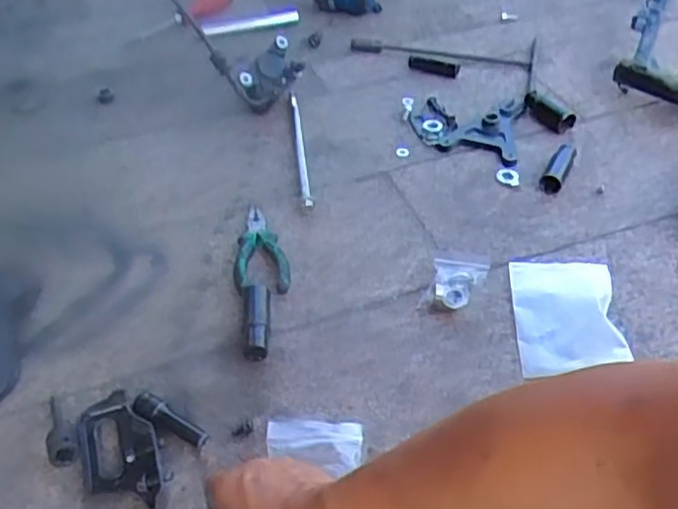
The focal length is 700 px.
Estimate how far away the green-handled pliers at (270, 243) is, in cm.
75.7
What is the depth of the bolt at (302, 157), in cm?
88.7
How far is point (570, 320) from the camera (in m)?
0.672
